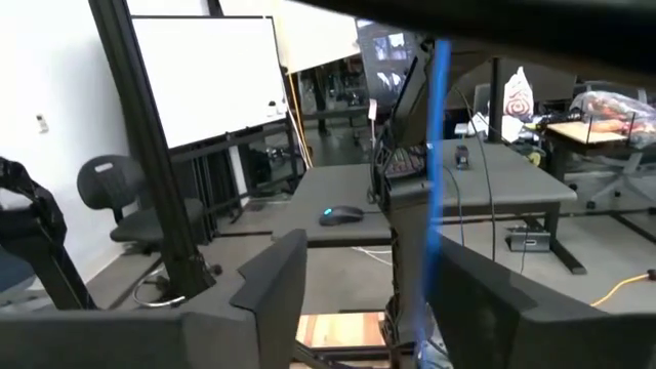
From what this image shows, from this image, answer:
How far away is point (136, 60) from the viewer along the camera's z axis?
45.5 centimetres

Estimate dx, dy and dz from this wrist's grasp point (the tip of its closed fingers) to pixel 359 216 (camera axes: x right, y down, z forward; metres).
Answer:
(0.061, 0.070, 0.835)

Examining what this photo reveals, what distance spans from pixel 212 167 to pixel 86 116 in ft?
3.161

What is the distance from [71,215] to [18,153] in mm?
512

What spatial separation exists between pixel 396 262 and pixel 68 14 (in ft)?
9.618

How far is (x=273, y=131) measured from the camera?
3211mm

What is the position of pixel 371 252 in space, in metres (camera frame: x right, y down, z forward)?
(0.279, 0.500, 2.469)

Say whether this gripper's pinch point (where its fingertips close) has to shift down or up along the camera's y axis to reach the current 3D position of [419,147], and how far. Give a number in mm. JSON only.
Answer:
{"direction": "up", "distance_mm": 71}

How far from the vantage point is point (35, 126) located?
214.8 centimetres

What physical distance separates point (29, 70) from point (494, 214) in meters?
2.812

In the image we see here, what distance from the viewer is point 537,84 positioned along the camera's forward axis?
112.94 inches

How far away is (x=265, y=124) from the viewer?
10.259ft

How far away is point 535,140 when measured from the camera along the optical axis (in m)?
2.677

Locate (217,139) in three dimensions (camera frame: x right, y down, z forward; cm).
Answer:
(-99.3, -39.0, 281.7)

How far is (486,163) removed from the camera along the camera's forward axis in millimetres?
1044

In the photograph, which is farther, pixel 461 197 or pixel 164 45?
pixel 164 45

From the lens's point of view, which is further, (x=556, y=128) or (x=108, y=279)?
(x=108, y=279)

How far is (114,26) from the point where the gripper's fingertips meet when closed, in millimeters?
498

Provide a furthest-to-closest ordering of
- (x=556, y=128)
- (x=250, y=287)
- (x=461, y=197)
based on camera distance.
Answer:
(x=556, y=128), (x=461, y=197), (x=250, y=287)

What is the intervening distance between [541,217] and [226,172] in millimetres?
2658

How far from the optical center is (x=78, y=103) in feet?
7.728

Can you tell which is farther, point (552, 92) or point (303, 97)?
point (303, 97)

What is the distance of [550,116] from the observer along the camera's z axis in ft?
7.473

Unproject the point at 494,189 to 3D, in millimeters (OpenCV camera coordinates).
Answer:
(424, 9, 872)

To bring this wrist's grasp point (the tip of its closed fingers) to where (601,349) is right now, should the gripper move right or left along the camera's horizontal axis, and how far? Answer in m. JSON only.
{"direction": "right", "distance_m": 0.023}

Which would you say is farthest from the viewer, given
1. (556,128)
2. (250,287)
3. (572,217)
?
(572,217)

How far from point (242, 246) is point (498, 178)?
2230mm
